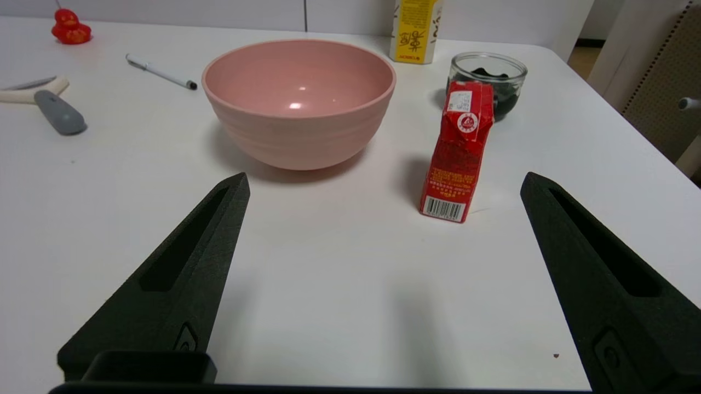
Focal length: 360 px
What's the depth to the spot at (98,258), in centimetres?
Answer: About 23.0 centimetres from the camera.
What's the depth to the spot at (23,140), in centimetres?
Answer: About 32.5 centimetres from the camera.
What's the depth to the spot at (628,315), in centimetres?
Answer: About 6.8 centimetres from the camera.
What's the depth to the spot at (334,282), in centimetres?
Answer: About 22.3 centimetres from the camera.
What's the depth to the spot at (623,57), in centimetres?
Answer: About 119.6 centimetres from the camera.
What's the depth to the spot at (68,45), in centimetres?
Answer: About 50.2 centimetres from the camera.
